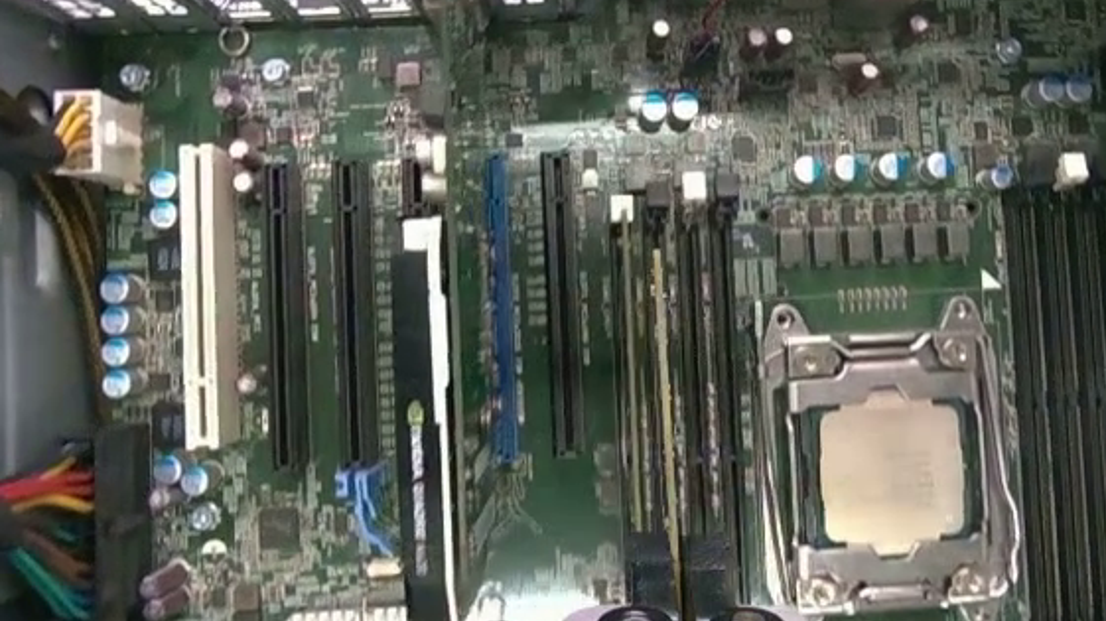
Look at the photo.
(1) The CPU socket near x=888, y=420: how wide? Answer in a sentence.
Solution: The real width of the CPU socket near x=888, y=420 is roughly 7.3 centimetres.
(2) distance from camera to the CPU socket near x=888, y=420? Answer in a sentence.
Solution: Measured from the camera, the CPU socket near x=888, y=420 is 23.3 centimetres away.
